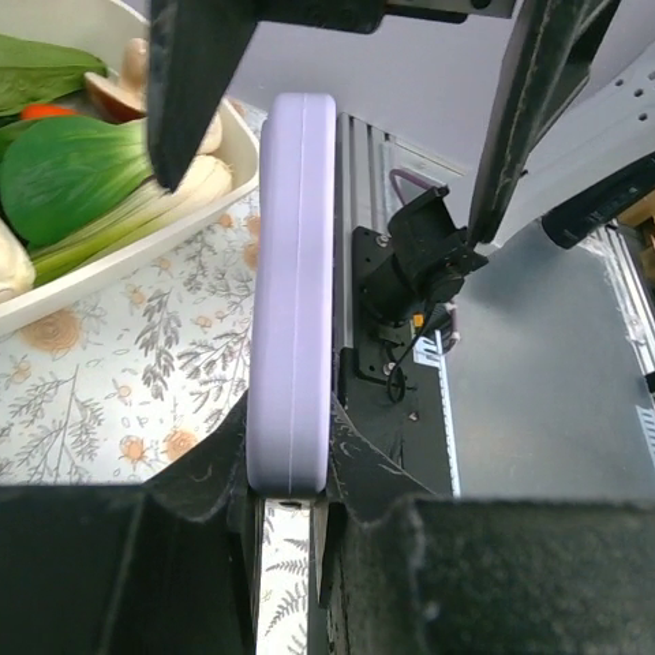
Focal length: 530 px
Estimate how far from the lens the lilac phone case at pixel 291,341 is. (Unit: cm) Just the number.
7.9

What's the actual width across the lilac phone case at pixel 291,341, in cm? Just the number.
1.2

